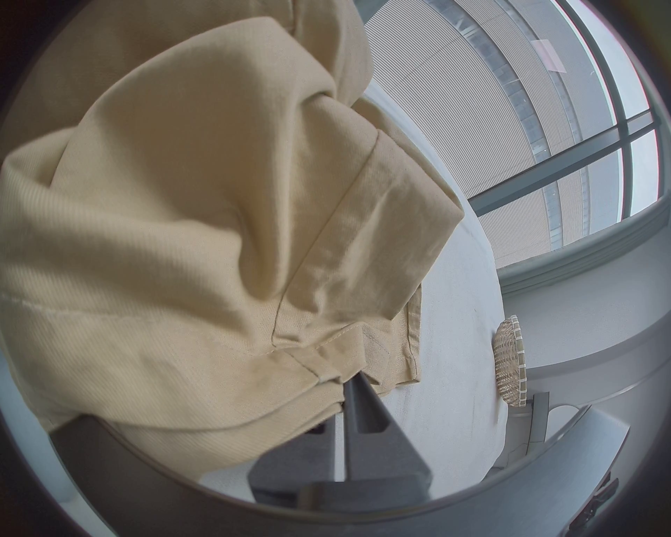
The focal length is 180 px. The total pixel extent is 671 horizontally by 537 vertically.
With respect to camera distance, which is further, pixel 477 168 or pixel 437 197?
pixel 477 168

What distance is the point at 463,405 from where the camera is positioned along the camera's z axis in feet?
0.66

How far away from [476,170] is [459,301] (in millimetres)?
1249

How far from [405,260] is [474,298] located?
34.1cm

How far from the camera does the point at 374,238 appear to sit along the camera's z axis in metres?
0.11

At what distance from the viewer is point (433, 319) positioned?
19.9 centimetres

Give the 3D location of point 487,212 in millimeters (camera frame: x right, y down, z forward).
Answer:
(1107, -411, 1039)

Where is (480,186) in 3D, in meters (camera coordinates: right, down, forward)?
(1.055, -0.600, 1.025)

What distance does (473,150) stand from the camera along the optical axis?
85.3 cm

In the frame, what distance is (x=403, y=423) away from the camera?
0.403 feet

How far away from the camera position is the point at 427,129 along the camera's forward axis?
0.86 meters

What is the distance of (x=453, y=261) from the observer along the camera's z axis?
0.985ft

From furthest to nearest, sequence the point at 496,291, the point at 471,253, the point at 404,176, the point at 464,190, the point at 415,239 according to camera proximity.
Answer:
the point at 464,190
the point at 496,291
the point at 471,253
the point at 415,239
the point at 404,176

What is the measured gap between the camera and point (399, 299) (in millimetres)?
155

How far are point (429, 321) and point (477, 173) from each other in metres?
1.37

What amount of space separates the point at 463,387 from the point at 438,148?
1275 millimetres

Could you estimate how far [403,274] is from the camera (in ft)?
0.46

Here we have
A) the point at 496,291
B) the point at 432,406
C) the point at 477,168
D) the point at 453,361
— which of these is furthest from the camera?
the point at 477,168

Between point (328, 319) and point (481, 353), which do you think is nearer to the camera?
point (328, 319)

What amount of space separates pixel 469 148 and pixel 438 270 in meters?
1.21

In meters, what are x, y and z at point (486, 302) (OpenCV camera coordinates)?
(0.445, 0.101, 0.430)

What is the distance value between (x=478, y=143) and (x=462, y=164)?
0.598 ft

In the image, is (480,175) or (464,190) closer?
(480,175)
